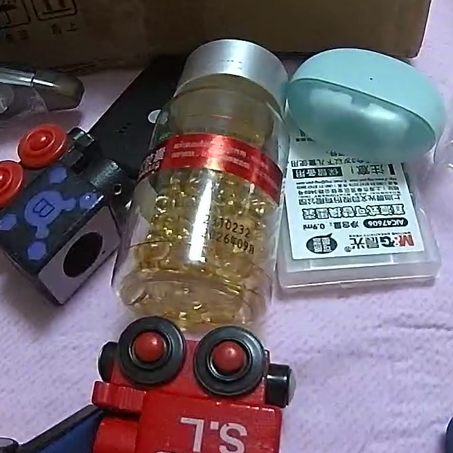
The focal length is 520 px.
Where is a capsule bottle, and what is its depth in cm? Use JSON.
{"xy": [206, 194], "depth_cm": 13.7}
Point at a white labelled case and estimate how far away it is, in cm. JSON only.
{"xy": [358, 219], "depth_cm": 17.1}
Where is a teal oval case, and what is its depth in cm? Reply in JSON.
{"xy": [365, 111], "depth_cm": 16.8}
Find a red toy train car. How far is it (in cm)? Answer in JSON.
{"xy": [192, 430], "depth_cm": 11.9}
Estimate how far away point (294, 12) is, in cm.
19.4
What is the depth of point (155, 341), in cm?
12.7
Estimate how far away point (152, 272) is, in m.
0.135
